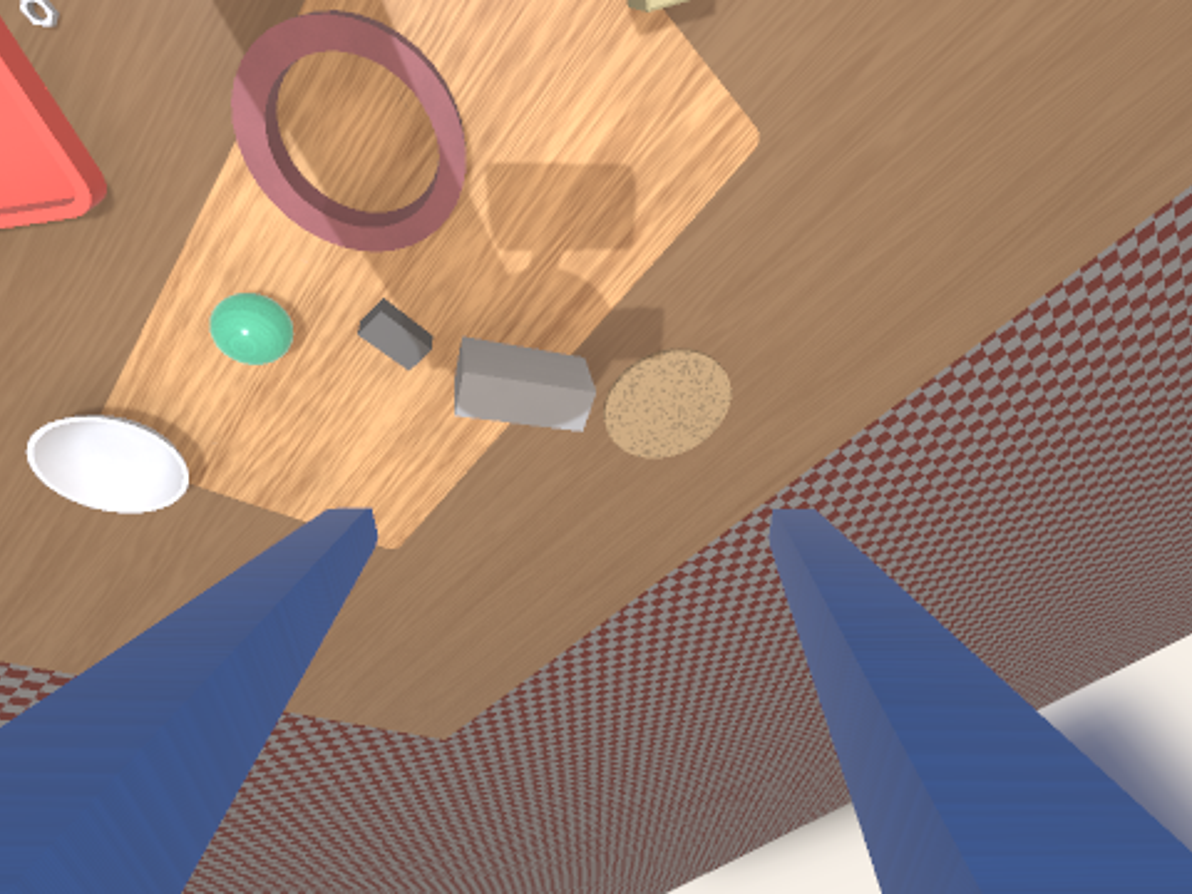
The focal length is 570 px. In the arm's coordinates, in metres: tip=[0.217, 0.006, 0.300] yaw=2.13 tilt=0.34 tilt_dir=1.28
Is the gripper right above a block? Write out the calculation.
Block: at (396, 334)
Where the gripper would land: (492, 150)
Gap right in the picture ≈ -0.072 m
Gap up in the picture ≈ -0.092 m
Picture right, in the arm's axes = (cos(yaw), sin(yaw)) = (cos(2.13), sin(2.13)) = (-0.531, 0.848)
Picture up, in the arm's axes = (-sin(yaw), cos(yaw)) = (-0.848, -0.531)
Move = gap right · picture right + gap up · picture up = -0.072 · (-0.531, 0.848) + (-0.092) · (-0.848, -0.531) = (0.116, -0.012) m
Goal = tip + move = (0.217, 0.006) + (0.116, -0.012) = (0.333, -0.006) m
Length of the move = √(0.116² + (-0.012)²) = 0.117 m
Lined up (within 0.02 m)? 0.117 ≥ 0.02, so no
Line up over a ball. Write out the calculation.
Ball: at (252, 329)
Where the gripper would land: (492, 150)
Gap right in the picture ≈ -0.140 m
Gap up in the picture ≈ -0.071 m
Picture right, in the arm's axes = (cos(yaw), sin(yaw)) = (cos(2.13), sin(2.13)) = (-0.531, 0.848)
Picture up, in the arm's axes = (-sin(yaw), cos(yaw)) = (-0.848, -0.531)
Move = gap right · picture right + gap up · picture up = -0.140 · (-0.531, 0.848) + (-0.071) · (-0.848, -0.531) = (0.135, -0.081) m
Goal = tip + move = (0.217, 0.006) + (0.135, -0.081) = (0.352, -0.075) m
Length of the move = √(0.135² + (-0.081)²) = 0.157 m
Lined up before the move (within 0.02 m)? 0.157 ≥ 0.02, so no
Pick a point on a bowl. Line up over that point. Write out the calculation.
Bowl: at (108, 463)
Where the gripper would land: (492, 150)
Gap right in the picture ≈ -0.274 m
Gap up in the picture ≈ -0.170 m
Picture right, in the arm's axes = (cos(yaw), sin(yaw)) = (cos(2.13), sin(2.13)) = (-0.531, 0.848)
Picture up, in the arm's axes = (-sin(yaw), cos(yaw)) = (-0.848, -0.531)
Move = gap right · picture right + gap up · picture up = -0.274 · (-0.531, 0.848) + (-0.170) · (-0.848, -0.531) = (0.290, -0.142) m
Goal = tip + move = (0.217, 0.006) + (0.290, -0.142) = (0.507, -0.136) m
Length of the move = √(0.290² + (-0.142)²) = 0.323 m
Lined up before the move (within 0.02 m)? 0.323 ≥ 0.02, so no
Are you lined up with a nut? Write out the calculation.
Nut: at (36, 18)
Where the gripper would land: (492, 150)
Gap right in the picture ≈ -0.178 m
Gap up in the picture ≈ 0.061 m
Picture right, in the arm's axes = (cos(yaw), sin(yaw)) = (cos(2.13), sin(2.13)) = (-0.531, 0.848)
Picture up, in the arm's axes = (-sin(yaw), cos(yaw)) = (-0.848, -0.531)
Move = gap right · picture right + gap up · picture up = -0.178 · (-0.531, 0.848) + 0.061 · (-0.848, -0.531) = (0.043, -0.183) m
Goal = tip + move = (0.217, 0.006) + (0.043, -0.183) = (0.260, -0.177) m
Length of the move = √(0.043² + (-0.183)²) = 0.188 m
Lined up (within 0.02 m)? 0.188 ≥ 0.02, so no
